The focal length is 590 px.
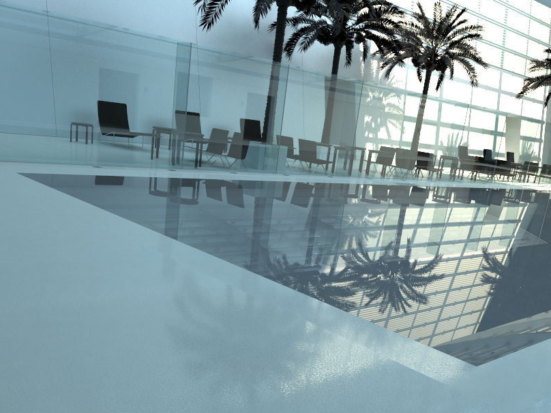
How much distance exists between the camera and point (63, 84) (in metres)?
11.6

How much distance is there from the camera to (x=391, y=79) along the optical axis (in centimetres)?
2847

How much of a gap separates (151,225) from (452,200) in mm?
9795

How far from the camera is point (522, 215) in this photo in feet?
46.0

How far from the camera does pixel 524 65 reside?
37.7 meters

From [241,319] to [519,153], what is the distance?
2255 cm

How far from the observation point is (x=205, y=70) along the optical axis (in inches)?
536

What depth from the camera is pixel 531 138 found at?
24589mm

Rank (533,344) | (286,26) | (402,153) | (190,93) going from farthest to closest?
1. (286,26)
2. (402,153)
3. (190,93)
4. (533,344)

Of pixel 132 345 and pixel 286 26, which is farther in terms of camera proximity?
pixel 286 26

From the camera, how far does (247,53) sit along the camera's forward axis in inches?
893

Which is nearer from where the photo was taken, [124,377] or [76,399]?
[76,399]

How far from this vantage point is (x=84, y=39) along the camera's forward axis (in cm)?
1176

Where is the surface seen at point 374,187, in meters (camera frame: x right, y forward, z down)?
(2.62, 15.82, -0.48)

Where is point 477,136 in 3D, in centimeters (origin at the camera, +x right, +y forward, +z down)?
(726, 2173, -249)

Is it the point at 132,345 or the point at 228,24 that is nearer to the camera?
the point at 132,345

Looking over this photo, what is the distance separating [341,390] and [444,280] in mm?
3522

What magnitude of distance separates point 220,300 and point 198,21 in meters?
18.1

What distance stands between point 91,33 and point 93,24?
175 mm

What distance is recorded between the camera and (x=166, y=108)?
13123mm

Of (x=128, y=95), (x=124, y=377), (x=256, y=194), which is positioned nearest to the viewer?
(x=124, y=377)

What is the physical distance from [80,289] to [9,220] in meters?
2.48

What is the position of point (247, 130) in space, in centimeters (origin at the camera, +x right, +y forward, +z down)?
(-66, 1468, -178)
